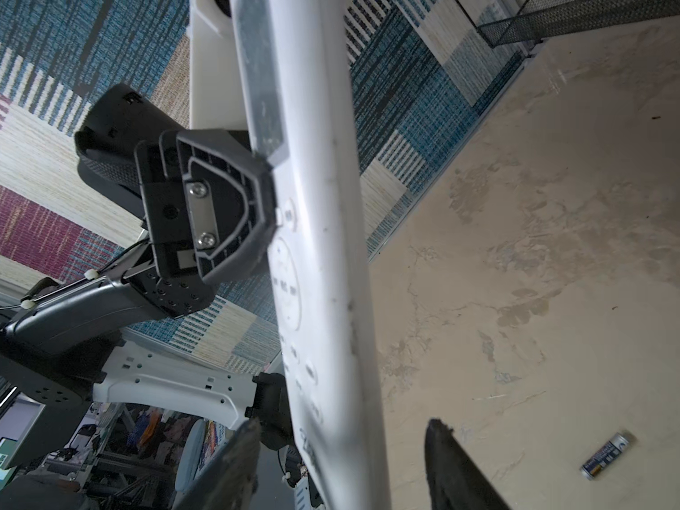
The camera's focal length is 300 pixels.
If your eyes travel down the frame, which of the dark battery at (607,454) or the white remote control at (290,36) is the final one they meet?
the dark battery
If the picture were mirrored top-to-bottom, would the dark battery at (607,454) then sit nearer the top edge than the white remote control at (290,36)?
yes
Which half of the frame is the worse place to drop a tool that must not touch the dark battery at (607,454), left or right?
right
For a narrow frame that holds only half the photo, left or right, which half should go in so the dark battery at (607,454) is excluded?
left
Is the sign of range_to(the white remote control at (290,36)) minus range_to(the dark battery at (607,454)) positive or negative?
negative
